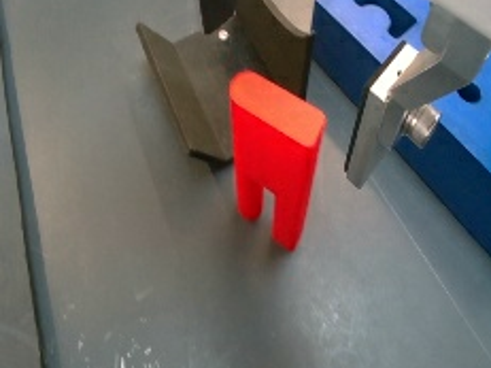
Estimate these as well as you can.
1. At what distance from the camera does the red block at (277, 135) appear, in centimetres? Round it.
17 cm
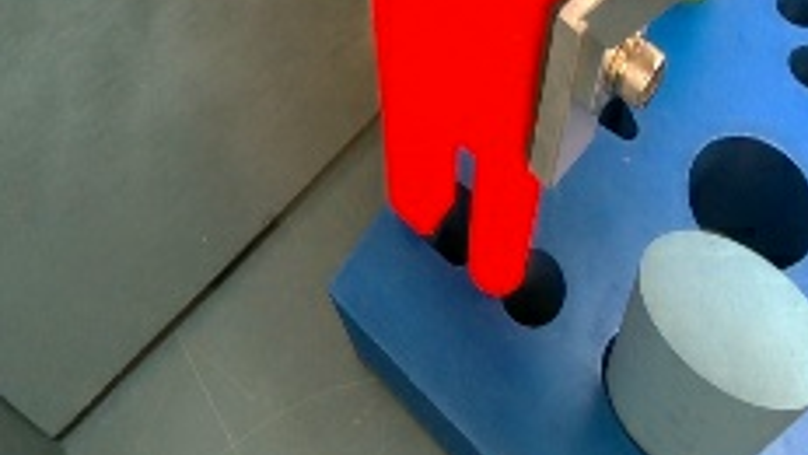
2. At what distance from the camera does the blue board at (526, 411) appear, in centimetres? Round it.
17 cm
